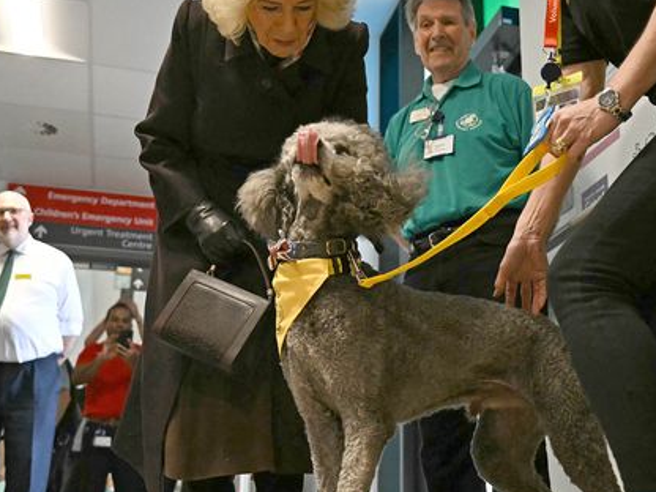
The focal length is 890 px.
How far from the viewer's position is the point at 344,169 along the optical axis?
1.61m

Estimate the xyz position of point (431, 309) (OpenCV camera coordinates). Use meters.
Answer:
(0.19, 0.12, 1.65)

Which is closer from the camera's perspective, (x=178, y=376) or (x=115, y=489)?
(x=178, y=376)

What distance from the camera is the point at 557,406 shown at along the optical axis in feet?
5.02

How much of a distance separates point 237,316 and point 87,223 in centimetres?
743

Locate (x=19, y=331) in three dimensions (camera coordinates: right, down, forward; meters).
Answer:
(-1.44, 0.40, 4.13)

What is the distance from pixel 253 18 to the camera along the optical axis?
1.86 m

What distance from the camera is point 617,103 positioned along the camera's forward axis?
1.22 metres

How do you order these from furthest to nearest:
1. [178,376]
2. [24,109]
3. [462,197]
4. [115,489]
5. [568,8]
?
[24,109], [115,489], [462,197], [178,376], [568,8]

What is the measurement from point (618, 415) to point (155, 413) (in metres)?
0.99

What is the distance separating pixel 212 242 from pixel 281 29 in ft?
1.55

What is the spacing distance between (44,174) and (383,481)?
505 cm

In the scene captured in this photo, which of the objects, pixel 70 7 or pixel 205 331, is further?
pixel 70 7

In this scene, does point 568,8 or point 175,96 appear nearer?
point 568,8

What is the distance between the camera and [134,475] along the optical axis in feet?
15.4

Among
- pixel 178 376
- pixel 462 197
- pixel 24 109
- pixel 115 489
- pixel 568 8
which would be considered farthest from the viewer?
pixel 24 109

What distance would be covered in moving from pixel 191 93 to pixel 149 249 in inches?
270

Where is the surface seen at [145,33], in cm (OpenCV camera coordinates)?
(-119, -138, 574)

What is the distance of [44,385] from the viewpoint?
4147mm

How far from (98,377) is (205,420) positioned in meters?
3.49

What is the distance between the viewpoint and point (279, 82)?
1.89 metres

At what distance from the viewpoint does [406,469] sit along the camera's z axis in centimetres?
443

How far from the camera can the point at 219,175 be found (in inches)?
76.4
